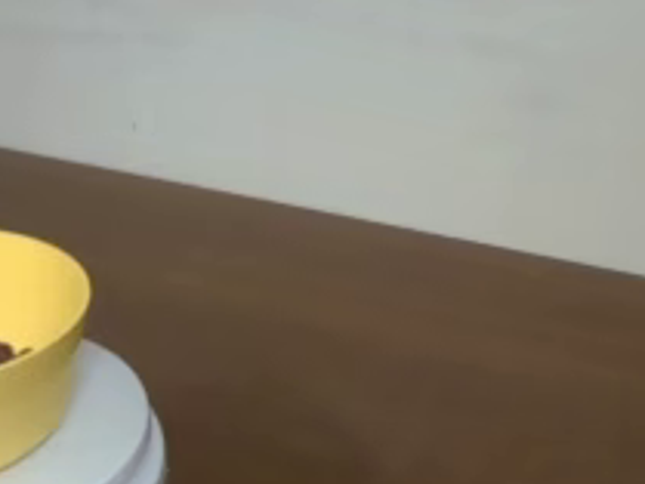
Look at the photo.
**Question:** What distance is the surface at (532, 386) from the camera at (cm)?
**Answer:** 47.8

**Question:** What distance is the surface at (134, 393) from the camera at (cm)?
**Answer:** 38.3

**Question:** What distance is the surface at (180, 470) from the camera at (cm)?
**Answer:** 40.4

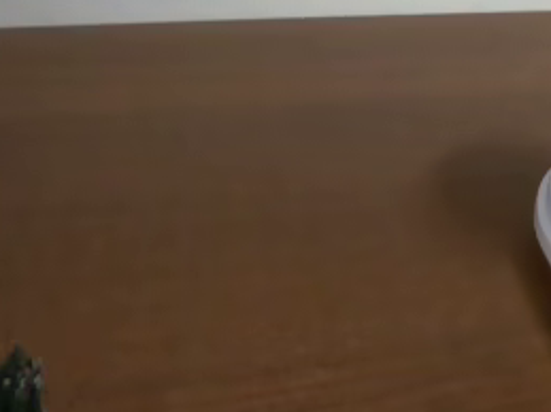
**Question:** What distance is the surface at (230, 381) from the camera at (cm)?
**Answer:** 30.6

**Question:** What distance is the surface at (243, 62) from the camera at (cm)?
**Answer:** 54.3

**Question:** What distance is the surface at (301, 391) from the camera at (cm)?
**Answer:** 29.8

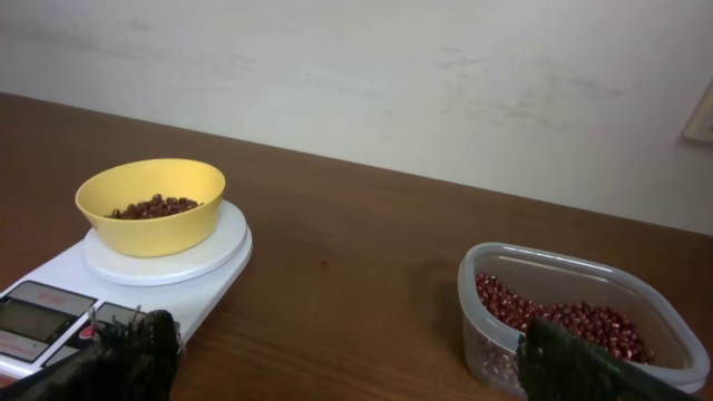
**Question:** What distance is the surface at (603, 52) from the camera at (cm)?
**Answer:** 49.1

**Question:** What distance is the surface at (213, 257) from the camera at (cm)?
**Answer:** 32.1

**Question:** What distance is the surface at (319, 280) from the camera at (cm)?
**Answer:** 36.7

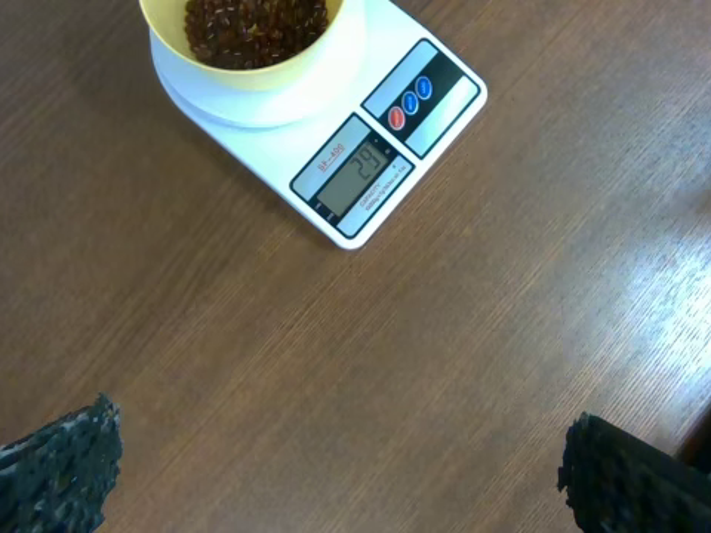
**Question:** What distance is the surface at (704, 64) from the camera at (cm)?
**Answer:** 35.6

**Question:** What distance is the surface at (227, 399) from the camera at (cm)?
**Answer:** 31.6

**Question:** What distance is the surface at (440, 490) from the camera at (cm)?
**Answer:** 31.1

